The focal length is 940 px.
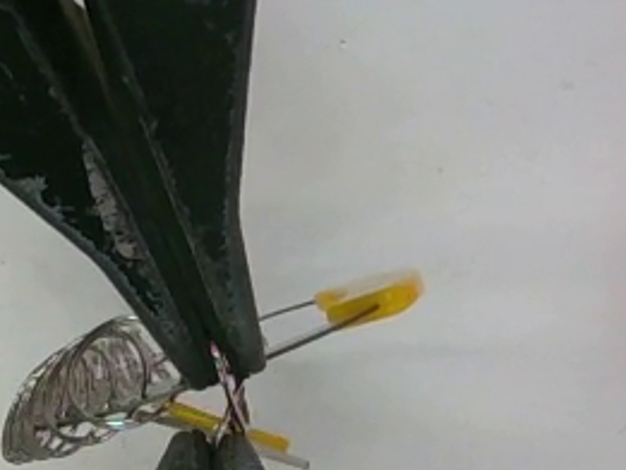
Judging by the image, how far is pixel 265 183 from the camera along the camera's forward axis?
333 mm

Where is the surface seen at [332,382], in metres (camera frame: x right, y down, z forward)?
(0.007, 0.053, 0.332)

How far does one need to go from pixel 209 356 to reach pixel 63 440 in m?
0.042

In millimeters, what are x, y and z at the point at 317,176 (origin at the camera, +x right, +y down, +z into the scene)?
(1, -20, 338)

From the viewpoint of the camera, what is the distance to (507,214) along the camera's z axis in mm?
359

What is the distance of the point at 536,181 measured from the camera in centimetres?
36.4

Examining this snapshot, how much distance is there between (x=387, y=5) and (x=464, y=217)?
8.1 centimetres

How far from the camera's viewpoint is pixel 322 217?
337mm

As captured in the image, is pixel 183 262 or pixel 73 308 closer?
pixel 183 262

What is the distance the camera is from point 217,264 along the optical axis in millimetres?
121

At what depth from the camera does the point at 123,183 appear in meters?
0.106

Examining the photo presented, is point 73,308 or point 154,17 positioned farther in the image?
point 73,308

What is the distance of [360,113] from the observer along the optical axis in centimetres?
34.6

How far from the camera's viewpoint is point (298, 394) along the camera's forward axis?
328 millimetres

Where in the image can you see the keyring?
[85,396]

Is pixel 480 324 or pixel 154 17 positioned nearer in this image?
pixel 154 17

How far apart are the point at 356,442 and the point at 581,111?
15.3 cm

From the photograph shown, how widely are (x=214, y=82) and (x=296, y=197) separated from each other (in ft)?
0.780
